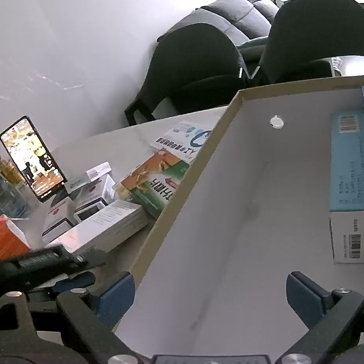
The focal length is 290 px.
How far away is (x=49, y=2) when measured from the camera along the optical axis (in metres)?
0.891

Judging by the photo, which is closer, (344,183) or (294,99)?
(344,183)

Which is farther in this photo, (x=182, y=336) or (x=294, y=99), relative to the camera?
(x=294, y=99)

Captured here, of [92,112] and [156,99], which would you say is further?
[156,99]

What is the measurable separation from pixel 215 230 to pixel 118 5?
1.317 m

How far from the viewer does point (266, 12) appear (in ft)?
6.979

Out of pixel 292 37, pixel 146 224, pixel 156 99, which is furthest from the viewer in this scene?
pixel 156 99

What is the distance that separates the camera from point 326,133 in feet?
1.019

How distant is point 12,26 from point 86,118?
46.1 cm

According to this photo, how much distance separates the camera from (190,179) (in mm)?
258

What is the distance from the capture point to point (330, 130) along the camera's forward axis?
0.999 feet

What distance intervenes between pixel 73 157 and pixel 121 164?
0.236m

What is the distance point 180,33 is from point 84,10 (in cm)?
41.9

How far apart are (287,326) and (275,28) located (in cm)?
98.9

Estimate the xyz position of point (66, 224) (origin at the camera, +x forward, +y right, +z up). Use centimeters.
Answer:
(47.2, -19.5, -6.8)

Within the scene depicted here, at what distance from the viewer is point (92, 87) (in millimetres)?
1092

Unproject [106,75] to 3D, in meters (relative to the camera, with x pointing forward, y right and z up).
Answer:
(1.155, -0.318, 0.445)

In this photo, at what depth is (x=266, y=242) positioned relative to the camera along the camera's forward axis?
0.954 feet

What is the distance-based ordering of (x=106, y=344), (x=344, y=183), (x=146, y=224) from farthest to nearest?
(x=146, y=224) > (x=344, y=183) > (x=106, y=344)

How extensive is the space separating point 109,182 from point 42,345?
1.534 ft

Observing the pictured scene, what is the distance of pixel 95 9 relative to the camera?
1.087m

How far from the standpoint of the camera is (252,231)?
309 mm

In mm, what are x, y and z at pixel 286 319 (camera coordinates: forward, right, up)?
(220, 87, -115)
